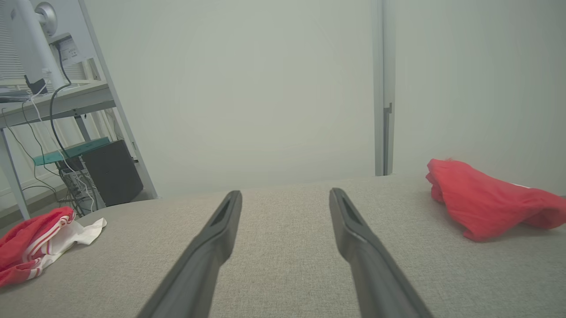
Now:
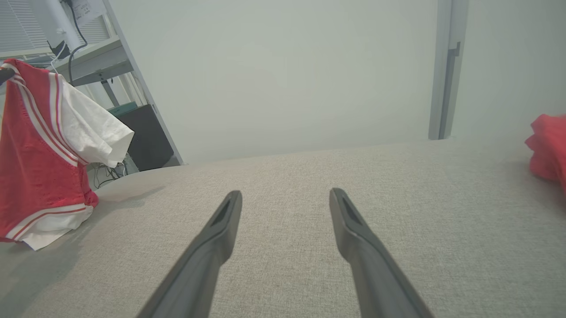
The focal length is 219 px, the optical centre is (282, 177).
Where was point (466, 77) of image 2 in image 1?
[399, 128]
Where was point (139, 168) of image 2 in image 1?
[106, 203]
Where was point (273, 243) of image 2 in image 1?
[249, 254]
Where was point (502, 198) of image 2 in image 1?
[410, 215]
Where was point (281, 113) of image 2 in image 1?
[254, 153]
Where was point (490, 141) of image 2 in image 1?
[410, 177]
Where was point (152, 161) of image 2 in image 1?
[121, 196]
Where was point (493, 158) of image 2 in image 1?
[409, 189]
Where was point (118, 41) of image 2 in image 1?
[107, 83]
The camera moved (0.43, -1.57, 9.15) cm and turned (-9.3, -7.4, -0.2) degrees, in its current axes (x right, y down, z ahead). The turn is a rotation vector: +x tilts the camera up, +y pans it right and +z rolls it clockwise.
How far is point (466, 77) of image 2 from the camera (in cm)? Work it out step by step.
Match in image 1: (399, 128)
Lens distortion: too large to triangulate
Depth by eye ≈ 56.6 cm
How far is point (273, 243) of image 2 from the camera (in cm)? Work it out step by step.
Match in image 1: (249, 254)
Lens distortion: small
Without the rotation = (249, 254) rotated by (9.3, 7.4, 0.2) degrees = (278, 215)
Shift in y = 215 - 243 = -28 px
Pixels from centre = 215 - 177 = 38 px
Depth = (focal length · move down - pixels from centre · move ahead) / shift = (219 · (-1.57) - 38 · 9.15) / (-28) = (-343.83 - 347.7) / (-28) = -691.53 / (-28) = 24.7 cm
